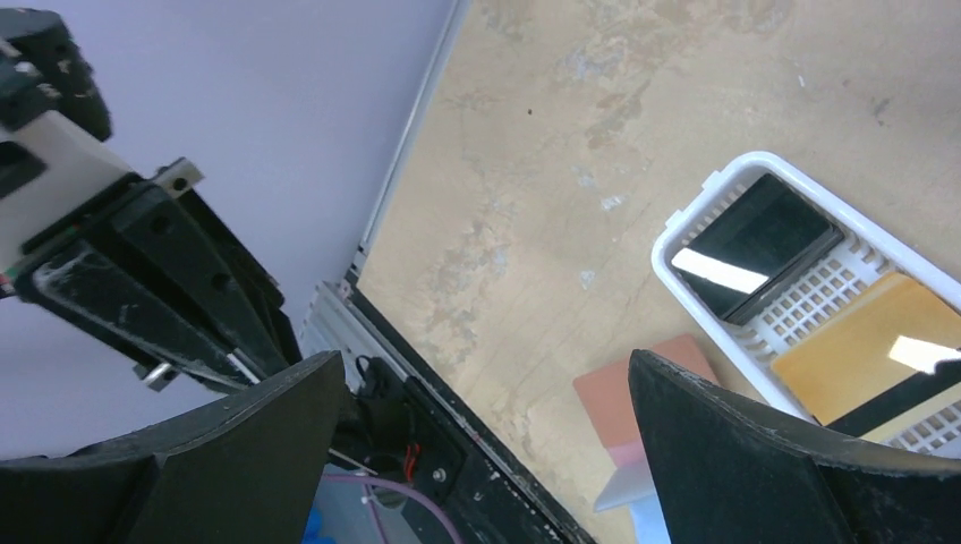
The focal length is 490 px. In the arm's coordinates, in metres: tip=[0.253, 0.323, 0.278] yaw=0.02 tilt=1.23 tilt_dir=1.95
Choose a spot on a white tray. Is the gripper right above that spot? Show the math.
White tray: pixel (765, 342)
Spot straight below the gripper: (756, 392)
Error right in the image ≈ 0.010 m
Error up in the image ≈ 0.033 m
Image right, in the arm's axes = (cos(yaw), sin(yaw)) = (cos(0.02), sin(0.02)) = (1.000, 0.020)
Image up, in the arm's axes = (-sin(yaw), cos(yaw)) = (-0.020, 1.000)
Move = error right × image right + error up × image up = 0.010 × (1.000, 0.020) + 0.033 × (-0.020, 1.000) = (0.009, 0.033) m
Target = tip + move = (0.253, 0.323) + (0.009, 0.033) = (0.262, 0.356) m
Distance to move = √(0.009² + 0.033²) = 0.034 m
Lined up (within 0.02 m)? 0.034 ≥ 0.02, so no
